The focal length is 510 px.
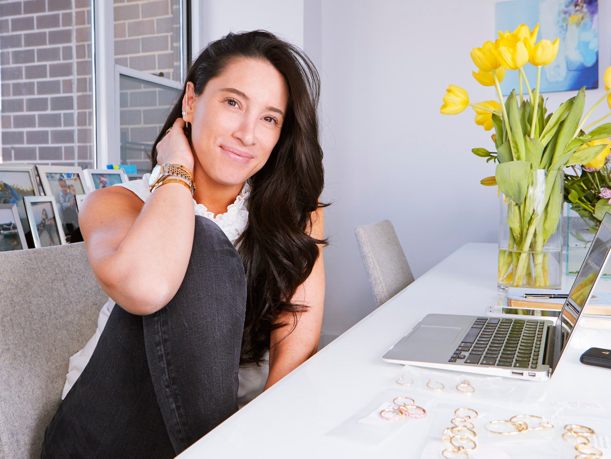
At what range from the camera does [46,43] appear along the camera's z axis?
1.96m

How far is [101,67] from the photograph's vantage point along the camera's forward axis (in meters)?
2.22

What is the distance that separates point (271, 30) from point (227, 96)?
1.66 metres

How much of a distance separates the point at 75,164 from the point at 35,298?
1.34 meters

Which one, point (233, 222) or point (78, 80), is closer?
point (233, 222)

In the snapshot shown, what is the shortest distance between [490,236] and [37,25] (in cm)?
219

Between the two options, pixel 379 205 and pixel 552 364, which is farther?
pixel 379 205

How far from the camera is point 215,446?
1.60 feet

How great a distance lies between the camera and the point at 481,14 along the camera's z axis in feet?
8.37

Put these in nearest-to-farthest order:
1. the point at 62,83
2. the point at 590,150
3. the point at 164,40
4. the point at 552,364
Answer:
the point at 552,364, the point at 590,150, the point at 62,83, the point at 164,40

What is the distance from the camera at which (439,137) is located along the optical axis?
8.72 feet

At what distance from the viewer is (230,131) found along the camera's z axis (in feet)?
3.90

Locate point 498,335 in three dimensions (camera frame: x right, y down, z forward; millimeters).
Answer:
(316, 174, 844)

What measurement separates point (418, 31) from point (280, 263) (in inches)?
76.8

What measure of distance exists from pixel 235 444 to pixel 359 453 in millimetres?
118

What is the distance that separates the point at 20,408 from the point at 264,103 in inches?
30.8

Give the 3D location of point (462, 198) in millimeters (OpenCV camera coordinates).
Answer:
(809, -157, 2641)

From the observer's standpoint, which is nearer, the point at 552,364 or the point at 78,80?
the point at 552,364

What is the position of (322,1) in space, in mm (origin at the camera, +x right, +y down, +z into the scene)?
(94, -1262, 2851)

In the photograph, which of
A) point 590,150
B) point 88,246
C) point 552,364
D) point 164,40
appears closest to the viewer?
point 552,364

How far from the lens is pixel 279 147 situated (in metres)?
1.33

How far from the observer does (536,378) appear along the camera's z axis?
0.66 m

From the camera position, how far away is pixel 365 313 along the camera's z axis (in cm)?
291
